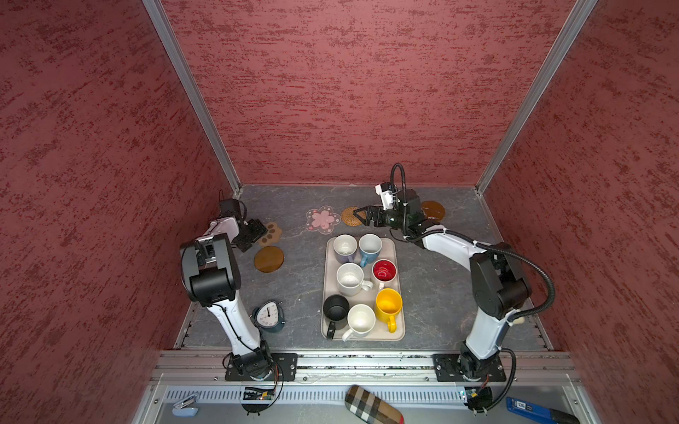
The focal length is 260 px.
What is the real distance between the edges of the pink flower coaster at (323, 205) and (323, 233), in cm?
14.2
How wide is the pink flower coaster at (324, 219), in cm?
15.2
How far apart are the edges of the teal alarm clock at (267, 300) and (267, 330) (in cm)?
8.8
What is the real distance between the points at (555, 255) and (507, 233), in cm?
26.1
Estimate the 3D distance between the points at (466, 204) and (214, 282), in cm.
106.3
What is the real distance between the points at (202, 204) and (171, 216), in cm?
17.6
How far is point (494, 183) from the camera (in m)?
1.169
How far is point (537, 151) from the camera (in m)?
0.908
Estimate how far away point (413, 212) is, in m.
0.736
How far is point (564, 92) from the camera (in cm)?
79.6
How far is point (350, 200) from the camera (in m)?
1.192
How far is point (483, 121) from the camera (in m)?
1.001
